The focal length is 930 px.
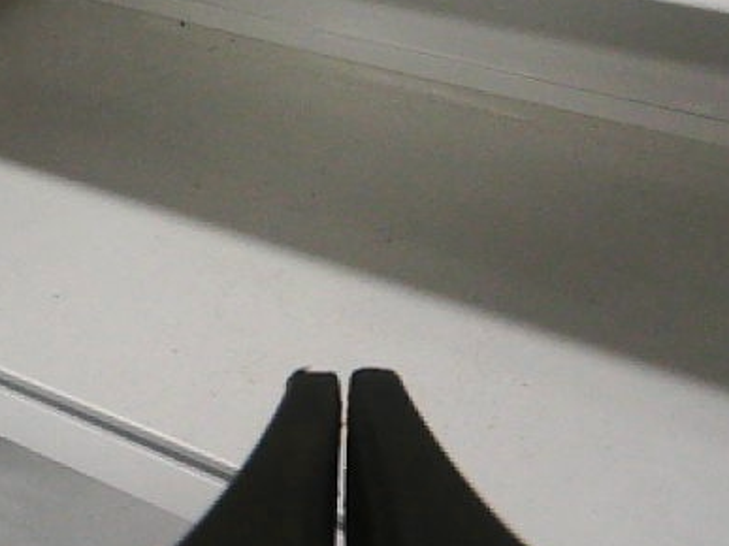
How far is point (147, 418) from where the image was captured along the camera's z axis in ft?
1.442

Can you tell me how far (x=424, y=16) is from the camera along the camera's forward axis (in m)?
0.623

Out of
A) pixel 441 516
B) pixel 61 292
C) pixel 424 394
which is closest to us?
pixel 441 516

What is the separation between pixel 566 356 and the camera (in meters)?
0.469

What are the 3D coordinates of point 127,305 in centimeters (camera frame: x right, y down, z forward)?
(-12.6, 1.8, 49.3)

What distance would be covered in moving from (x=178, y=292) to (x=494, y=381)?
174 mm

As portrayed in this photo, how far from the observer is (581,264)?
1.704ft

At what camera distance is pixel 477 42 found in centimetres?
61.9

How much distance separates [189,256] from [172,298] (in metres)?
0.034

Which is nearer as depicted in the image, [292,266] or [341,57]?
[292,266]

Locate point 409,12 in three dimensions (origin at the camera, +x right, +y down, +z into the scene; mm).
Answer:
(32, -179, 627)

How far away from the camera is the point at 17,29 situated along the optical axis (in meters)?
0.715

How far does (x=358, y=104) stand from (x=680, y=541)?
1.166ft

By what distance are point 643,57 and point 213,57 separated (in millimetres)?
307

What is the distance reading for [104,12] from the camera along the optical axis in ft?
2.412

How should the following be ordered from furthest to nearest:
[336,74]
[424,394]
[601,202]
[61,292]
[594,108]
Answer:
[336,74]
[594,108]
[601,202]
[61,292]
[424,394]

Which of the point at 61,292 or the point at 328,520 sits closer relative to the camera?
the point at 328,520

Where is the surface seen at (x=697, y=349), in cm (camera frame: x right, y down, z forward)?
(16.6, 3.8, 47.3)

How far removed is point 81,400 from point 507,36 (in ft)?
1.161

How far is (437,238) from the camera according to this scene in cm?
53.5

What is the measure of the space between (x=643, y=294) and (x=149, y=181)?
299 millimetres

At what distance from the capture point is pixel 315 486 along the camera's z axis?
89 mm

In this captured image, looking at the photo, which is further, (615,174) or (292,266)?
(615,174)
